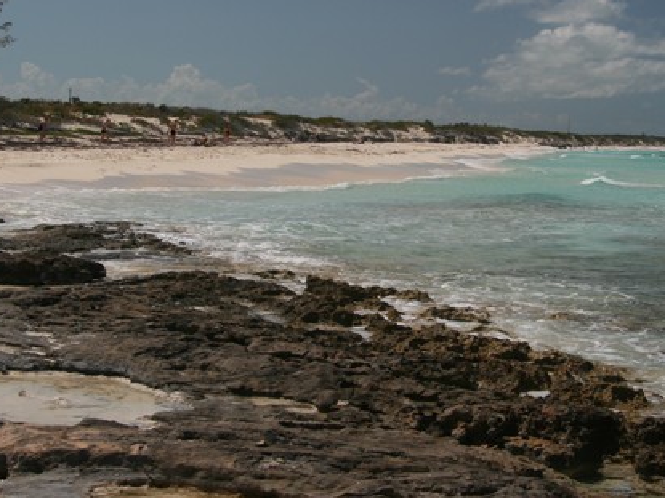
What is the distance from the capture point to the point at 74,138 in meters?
46.6

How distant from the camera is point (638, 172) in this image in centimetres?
5984

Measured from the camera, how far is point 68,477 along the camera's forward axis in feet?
17.2

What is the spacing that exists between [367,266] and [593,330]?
17.5 ft

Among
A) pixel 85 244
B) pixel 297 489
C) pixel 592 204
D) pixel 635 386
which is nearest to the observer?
pixel 297 489

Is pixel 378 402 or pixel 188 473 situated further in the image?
pixel 378 402

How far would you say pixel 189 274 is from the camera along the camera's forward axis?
1272 cm

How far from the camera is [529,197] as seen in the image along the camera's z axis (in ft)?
107

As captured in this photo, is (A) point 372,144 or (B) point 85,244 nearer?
(B) point 85,244

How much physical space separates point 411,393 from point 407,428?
80cm

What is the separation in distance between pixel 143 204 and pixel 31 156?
10.1 meters

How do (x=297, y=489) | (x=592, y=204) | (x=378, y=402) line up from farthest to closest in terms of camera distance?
(x=592, y=204)
(x=378, y=402)
(x=297, y=489)

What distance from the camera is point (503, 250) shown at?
18311mm

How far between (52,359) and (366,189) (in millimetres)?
25926

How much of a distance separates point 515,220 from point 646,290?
1040 cm

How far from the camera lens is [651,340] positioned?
429 inches

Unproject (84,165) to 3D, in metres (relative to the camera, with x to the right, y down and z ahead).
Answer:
(-9.47, -3.20, 32.24)

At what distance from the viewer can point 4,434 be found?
5.79 meters

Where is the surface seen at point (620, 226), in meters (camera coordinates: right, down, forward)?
(8.25, -0.64, 23.71)

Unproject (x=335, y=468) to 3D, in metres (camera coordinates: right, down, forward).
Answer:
(0.03, 1.41, 5.55)

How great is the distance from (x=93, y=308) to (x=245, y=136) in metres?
55.2

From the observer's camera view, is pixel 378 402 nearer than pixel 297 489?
No

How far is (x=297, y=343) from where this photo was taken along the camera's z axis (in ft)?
29.9
